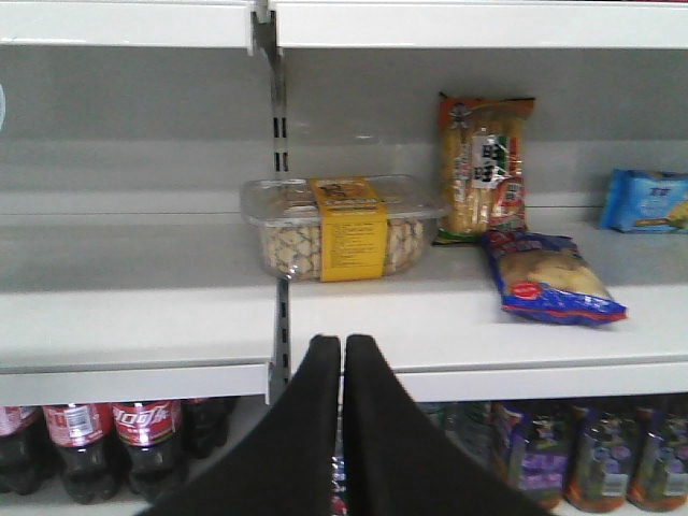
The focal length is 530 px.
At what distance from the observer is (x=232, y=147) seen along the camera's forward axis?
2.458ft

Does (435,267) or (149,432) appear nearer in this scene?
(149,432)

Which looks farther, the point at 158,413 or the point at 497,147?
the point at 497,147

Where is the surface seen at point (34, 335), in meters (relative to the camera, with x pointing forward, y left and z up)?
(0.518, 0.304, -0.092)

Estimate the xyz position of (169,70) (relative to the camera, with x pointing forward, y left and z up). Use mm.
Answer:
(700, 235, 224)

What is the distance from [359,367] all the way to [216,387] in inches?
16.33

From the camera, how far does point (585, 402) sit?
2.176 feet

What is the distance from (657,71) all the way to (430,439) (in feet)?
2.765

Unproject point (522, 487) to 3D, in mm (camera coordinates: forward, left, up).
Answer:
(659, -213, -303)

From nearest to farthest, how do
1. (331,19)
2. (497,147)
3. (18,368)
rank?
(331,19), (18,368), (497,147)

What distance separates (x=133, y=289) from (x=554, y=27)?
49.5 centimetres

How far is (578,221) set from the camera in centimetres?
80.7

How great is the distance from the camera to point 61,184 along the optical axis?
0.754 meters

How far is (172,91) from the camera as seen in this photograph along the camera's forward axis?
0.712 metres

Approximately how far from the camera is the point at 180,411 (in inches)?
22.53

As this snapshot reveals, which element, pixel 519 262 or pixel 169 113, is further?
pixel 169 113

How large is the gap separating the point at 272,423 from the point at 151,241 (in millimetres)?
700

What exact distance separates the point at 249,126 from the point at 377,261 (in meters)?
0.281

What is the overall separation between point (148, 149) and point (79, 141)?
0.303ft

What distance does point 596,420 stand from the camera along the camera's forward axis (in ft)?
2.110

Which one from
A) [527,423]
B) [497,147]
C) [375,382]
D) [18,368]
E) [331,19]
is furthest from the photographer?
[497,147]

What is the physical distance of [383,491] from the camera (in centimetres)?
6.3

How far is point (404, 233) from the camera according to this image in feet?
1.977
